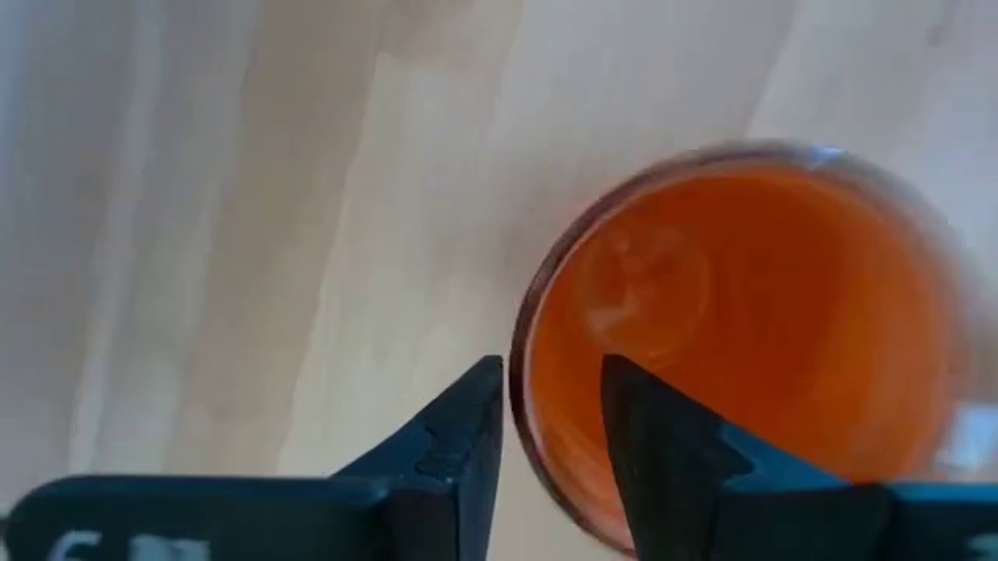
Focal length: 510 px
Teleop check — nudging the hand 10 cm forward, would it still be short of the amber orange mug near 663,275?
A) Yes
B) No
B
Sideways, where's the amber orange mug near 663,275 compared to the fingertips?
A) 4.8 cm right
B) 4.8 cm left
A
